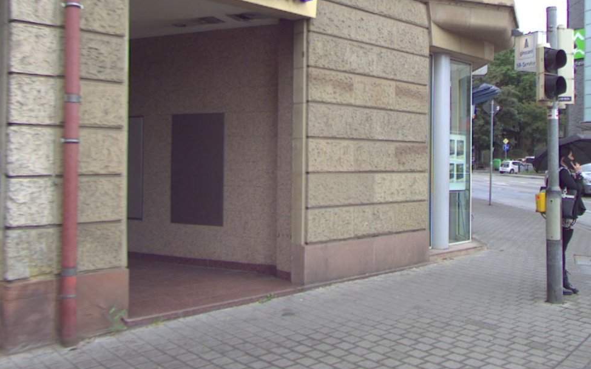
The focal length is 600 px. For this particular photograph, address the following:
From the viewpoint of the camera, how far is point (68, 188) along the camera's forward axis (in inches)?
190

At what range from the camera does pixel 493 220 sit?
44.6ft

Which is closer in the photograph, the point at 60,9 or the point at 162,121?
the point at 60,9

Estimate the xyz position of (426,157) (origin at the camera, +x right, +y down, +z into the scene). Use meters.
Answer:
(1.80, -0.35, 8.28)

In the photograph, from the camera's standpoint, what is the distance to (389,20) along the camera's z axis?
7.66 metres

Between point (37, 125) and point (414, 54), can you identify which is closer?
point (37, 125)

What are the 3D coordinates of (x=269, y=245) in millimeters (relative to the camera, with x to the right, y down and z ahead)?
(-329, 726, 7486)

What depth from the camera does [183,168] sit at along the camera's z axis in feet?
26.3

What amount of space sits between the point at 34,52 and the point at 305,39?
9.98 feet

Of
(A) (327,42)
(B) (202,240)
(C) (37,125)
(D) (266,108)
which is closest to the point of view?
(C) (37,125)

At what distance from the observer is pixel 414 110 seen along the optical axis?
8.08 metres

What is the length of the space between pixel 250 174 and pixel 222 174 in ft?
1.35

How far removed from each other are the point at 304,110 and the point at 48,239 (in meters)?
3.09

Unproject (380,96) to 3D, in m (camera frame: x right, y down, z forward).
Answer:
(1.07, -1.07, 7.54)

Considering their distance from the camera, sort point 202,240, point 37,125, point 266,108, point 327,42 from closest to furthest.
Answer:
point 37,125 → point 327,42 → point 266,108 → point 202,240

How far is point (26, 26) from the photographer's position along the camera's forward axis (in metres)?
4.64

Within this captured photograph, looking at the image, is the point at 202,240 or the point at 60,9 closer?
the point at 60,9

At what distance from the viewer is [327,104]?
6.92 meters

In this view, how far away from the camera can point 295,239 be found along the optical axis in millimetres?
6929

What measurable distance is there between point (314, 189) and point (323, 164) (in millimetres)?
307

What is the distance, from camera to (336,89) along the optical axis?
7.03 meters

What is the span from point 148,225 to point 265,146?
2101 mm

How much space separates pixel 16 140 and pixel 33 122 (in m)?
0.19
